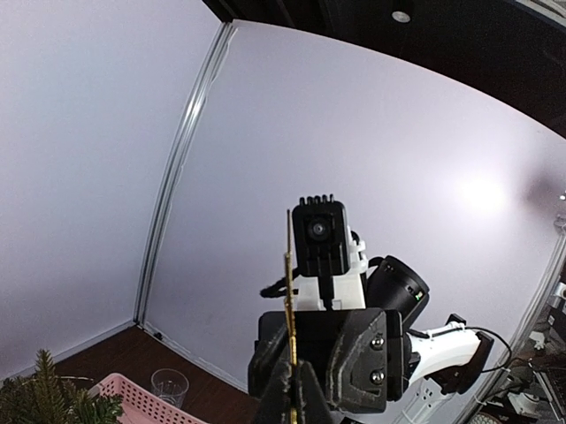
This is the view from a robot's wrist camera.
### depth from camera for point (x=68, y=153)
Roughly 459 mm.

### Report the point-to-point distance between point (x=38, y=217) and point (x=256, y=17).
Roughly 3315 mm.

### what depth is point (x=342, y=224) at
Roughly 190 mm.

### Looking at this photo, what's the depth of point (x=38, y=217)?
Roughly 433 mm.

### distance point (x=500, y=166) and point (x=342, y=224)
Roughly 603 mm.

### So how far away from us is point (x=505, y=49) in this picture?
Roughly 1736 mm.

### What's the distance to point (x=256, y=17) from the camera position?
Roughly 2817 mm.

